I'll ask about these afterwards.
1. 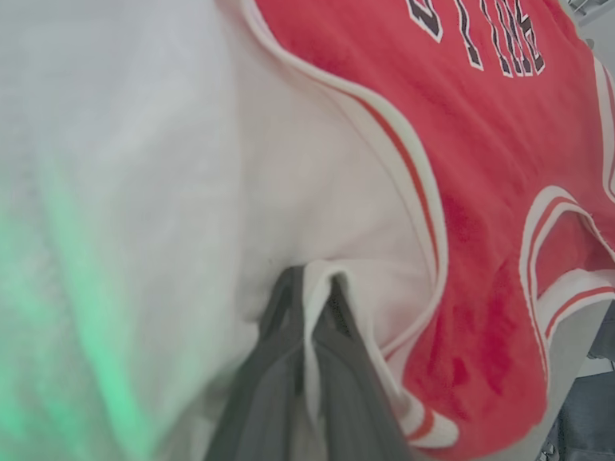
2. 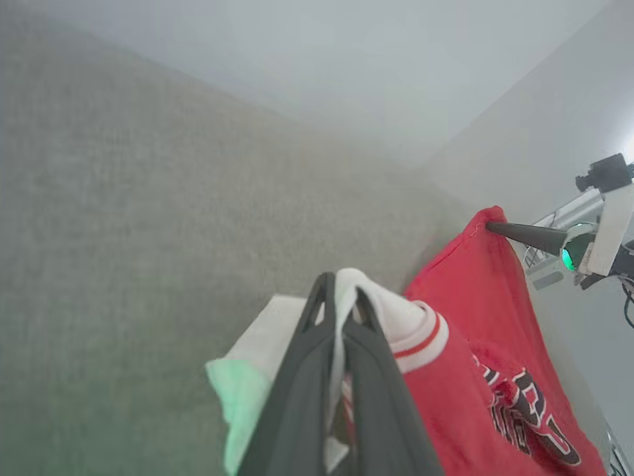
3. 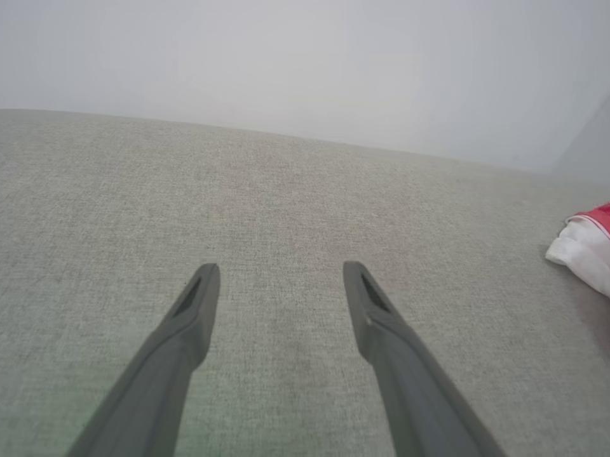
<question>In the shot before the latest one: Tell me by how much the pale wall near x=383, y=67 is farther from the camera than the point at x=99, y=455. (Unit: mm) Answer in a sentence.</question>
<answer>The pale wall near x=383, y=67 is 364 mm farther back.</answer>
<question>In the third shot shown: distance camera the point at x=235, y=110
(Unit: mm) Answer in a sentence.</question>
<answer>The point at x=235, y=110 sits about 505 mm away.</answer>
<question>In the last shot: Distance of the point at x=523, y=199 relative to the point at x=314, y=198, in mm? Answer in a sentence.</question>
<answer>My estimate is 218 mm.</answer>
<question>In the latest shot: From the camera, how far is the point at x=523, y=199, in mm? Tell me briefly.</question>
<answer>Estimated at 315 mm.</answer>
